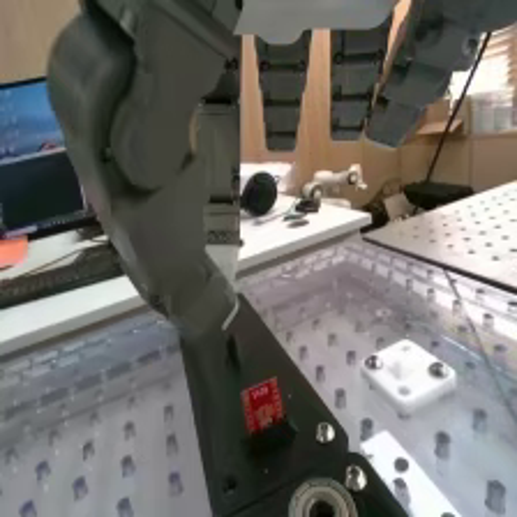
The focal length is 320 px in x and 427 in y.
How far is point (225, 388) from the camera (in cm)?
20.3
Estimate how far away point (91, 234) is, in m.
1.245
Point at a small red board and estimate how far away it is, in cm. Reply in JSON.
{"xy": [261, 405], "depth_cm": 16.3}
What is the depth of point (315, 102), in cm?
285.4
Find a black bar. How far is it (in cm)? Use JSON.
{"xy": [227, 462], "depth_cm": 15.6}
